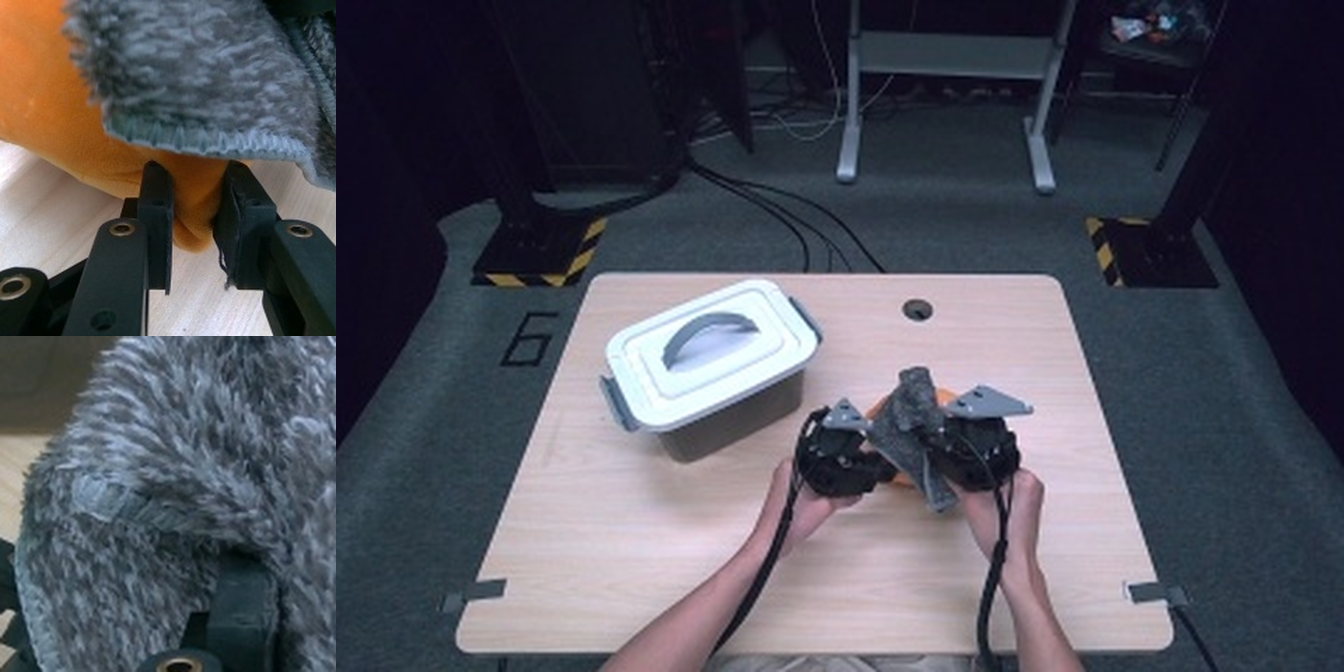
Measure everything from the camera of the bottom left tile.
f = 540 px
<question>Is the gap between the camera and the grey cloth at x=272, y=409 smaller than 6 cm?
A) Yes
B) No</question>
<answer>B) No</answer>
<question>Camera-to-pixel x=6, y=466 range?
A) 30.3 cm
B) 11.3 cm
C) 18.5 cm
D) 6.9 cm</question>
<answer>A) 30.3 cm</answer>
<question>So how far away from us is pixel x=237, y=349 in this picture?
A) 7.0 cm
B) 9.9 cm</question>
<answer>B) 9.9 cm</answer>
